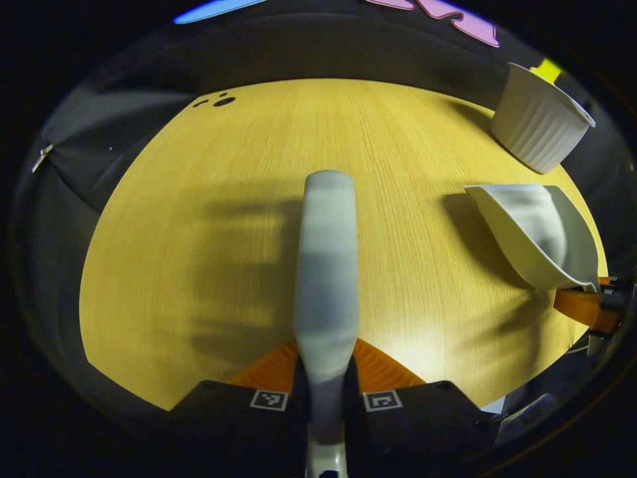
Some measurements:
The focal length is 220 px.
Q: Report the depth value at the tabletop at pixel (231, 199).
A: 22.2 centimetres
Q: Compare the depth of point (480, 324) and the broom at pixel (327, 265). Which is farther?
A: point (480, 324)
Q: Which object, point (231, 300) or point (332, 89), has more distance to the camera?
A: point (332, 89)
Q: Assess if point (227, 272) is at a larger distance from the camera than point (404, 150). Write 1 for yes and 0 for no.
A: 0
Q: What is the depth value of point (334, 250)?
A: 12.0 centimetres
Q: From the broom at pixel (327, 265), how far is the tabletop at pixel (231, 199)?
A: 16.3 centimetres
